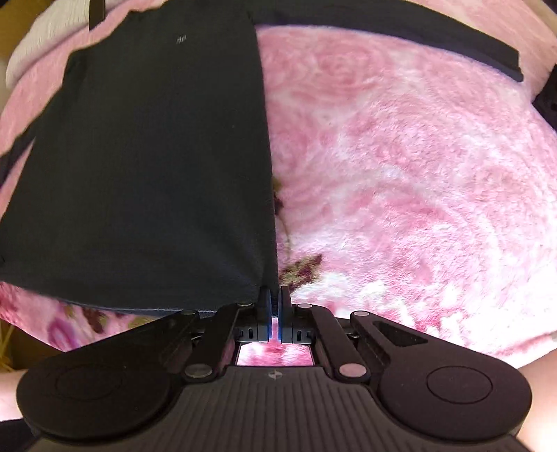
**Question:** How far would I have to move to get from the point at <303, 122> to the point at <160, 338> in a straight line?
1. 49 mm
2. 205 mm
3. 24 mm
4. 101 mm
**Answer:** 2.

**Question:** What is the distance between the camera and the point at <223, 101>?
1. 45 mm
2. 118 mm
3. 73 mm
4. 190 mm
**Answer:** 4.

**Question:** Is the point at <415, 310> located more distant from the camera compared to the point at <303, 122>?
1. Yes
2. No
**Answer:** 2.

**Question:** Compute the depth of the point at <433, 222> in camera coordinates.
1. 76 mm
2. 117 mm
3. 180 mm
4. 50 mm
**Answer:** 3.

**Question:** Which one is farther, camera-wise: the point at <177, 199> or the point at <160, 338>?
1. the point at <160, 338>
2. the point at <177, 199>
**Answer:** 2.

**Question:** How far into the scene is the point at <430, 305>, counting from the camera?
1. 168 mm
2. 309 mm
**Answer:** 1.

**Question:** What distance is there between the point at <415, 310> and the point at <223, 101>?
1. 229 mm
2. 425 mm
**Answer:** 1.

